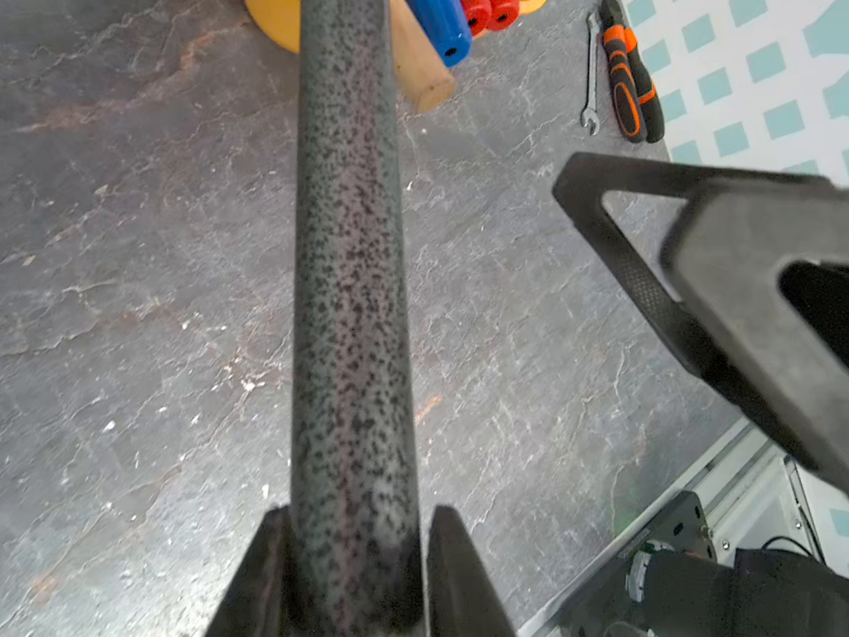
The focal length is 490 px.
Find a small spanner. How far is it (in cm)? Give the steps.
Location: (591, 84)
Endpoints: (589, 12), (589, 135)
Size in pixels = 135 - 12 = 123 px
True size ~ 13.5 cm
Depth = focal length * true size / size in pixels = 490 * 13.5 / 123 = 53.8 cm
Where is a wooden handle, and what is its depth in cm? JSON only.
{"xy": [421, 72], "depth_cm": 25.2}
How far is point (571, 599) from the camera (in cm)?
37.0
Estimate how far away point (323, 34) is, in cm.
11.1
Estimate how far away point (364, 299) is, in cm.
8.9
